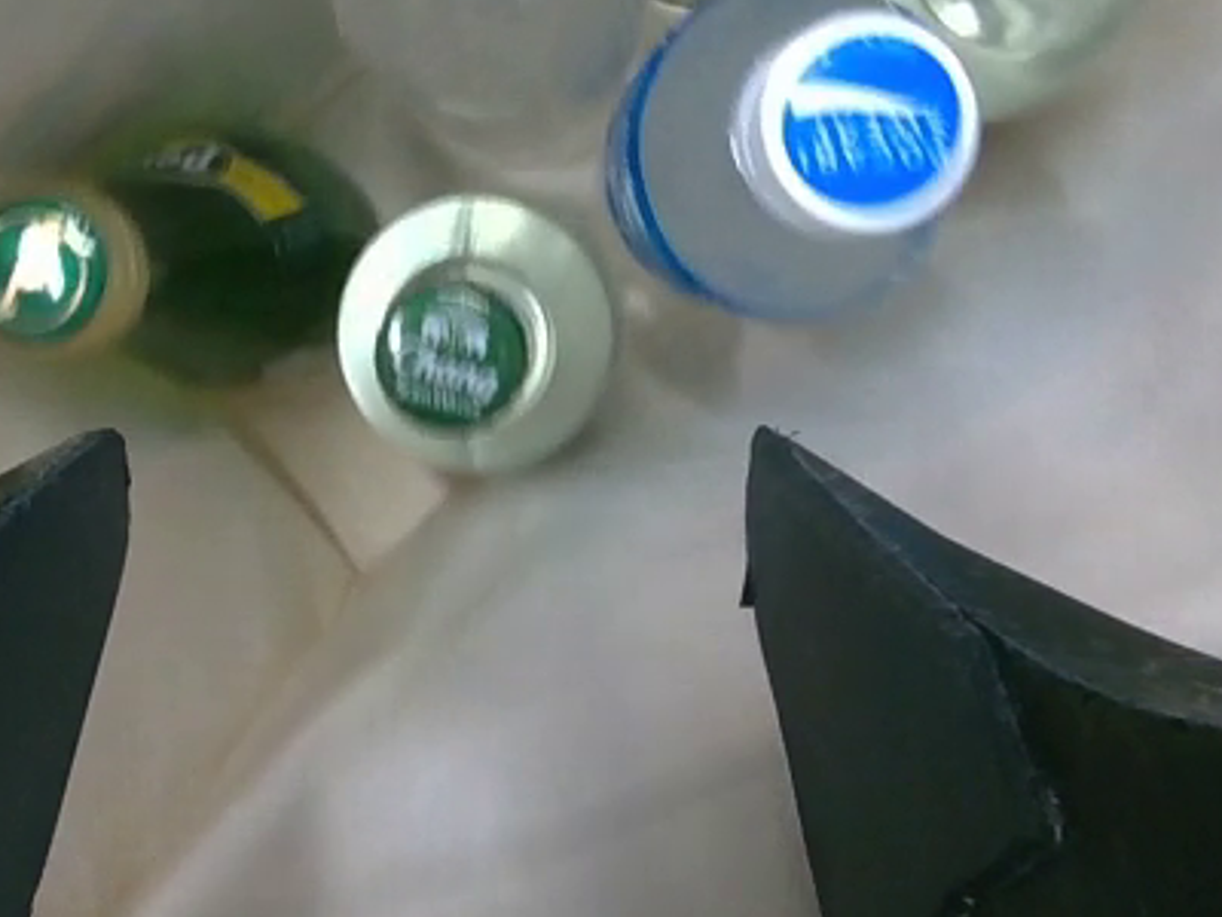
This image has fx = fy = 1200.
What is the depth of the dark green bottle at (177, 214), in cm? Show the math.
Real size ~ 5.2 cm
Endpoints: (144, 361), (196, 134)
Size in the image = sqrt((196 - 144)**2 + (361 - 134)**2) = 233 px
Depth = focal length * real size / size in the image = 1200 * 5.2 / 233 = 26.8 cm
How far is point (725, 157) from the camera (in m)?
0.18
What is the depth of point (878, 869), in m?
0.10
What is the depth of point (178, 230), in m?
0.25
